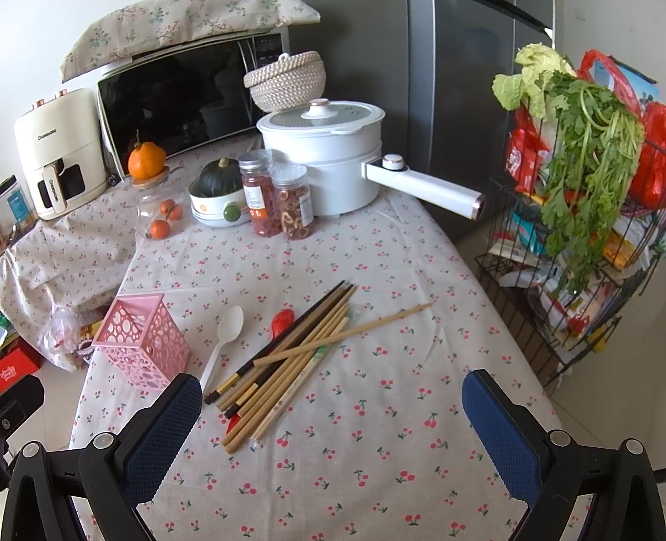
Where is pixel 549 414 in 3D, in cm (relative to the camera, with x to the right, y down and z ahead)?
(24.3, 15.2, 26.0)

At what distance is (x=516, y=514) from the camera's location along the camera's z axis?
0.19 meters

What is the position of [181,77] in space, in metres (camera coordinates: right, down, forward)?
(-0.340, -0.450, 0.510)

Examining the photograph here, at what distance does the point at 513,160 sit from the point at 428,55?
11.96 inches

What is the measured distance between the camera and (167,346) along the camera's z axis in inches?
12.29

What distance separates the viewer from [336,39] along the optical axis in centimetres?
66.7

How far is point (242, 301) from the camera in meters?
0.43

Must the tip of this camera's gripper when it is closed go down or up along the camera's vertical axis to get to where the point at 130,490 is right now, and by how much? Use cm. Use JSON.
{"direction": "down", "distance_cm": 1.7}

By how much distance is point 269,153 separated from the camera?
46.7 centimetres

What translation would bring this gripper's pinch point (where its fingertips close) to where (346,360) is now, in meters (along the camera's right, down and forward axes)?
(0.014, 0.057, 0.224)

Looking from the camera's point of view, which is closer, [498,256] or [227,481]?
[227,481]

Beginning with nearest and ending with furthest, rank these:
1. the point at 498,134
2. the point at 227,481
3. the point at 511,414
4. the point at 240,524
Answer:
the point at 511,414 < the point at 240,524 < the point at 227,481 < the point at 498,134

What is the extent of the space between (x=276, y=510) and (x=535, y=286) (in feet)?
1.70

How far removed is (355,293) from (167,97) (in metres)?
0.59

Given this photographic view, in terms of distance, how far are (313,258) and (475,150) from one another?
62.8cm

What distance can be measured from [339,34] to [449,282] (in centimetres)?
73.2

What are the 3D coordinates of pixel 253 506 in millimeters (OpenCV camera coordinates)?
(-77, 215, 226)

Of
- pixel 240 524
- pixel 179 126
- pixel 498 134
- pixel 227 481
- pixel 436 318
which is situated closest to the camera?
pixel 240 524

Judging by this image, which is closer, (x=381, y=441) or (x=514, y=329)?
(x=381, y=441)

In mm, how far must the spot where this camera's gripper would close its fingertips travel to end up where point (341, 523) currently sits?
199

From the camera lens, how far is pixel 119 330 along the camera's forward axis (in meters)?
0.30

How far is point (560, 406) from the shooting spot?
0.55m

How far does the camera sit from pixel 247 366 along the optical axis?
34.3 cm

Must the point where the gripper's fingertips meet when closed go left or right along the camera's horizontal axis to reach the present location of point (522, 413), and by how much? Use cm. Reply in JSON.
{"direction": "right", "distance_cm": 5.6}

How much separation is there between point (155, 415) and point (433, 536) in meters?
0.26

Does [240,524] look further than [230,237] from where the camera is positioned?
No

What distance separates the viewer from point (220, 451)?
27.0cm
